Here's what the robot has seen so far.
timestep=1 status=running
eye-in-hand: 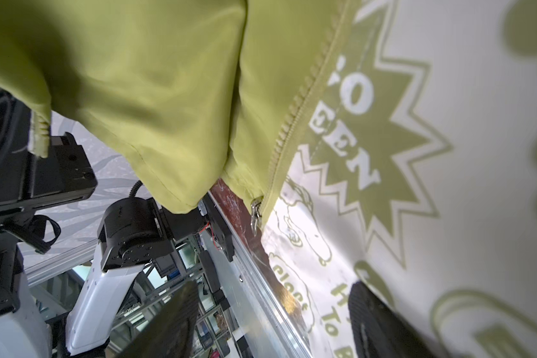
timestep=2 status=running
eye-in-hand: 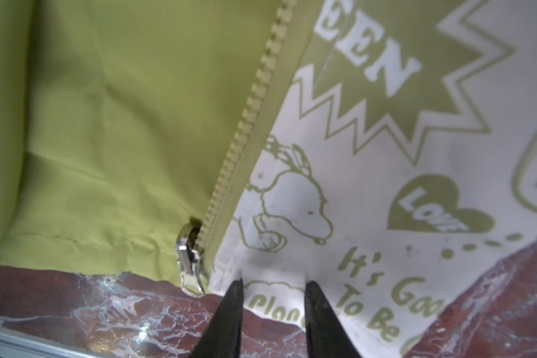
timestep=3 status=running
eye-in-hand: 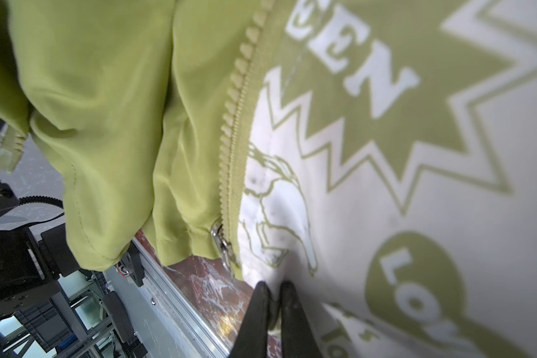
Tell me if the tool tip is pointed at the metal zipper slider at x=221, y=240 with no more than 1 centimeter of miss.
No

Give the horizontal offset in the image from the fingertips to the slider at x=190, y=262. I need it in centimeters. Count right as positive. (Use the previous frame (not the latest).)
-3.3

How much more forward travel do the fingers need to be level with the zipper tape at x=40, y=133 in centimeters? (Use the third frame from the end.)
6.4

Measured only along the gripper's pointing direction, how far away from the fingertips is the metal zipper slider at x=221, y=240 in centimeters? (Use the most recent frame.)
2.6

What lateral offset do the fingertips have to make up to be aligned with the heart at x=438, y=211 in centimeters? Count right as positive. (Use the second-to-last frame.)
+6.0

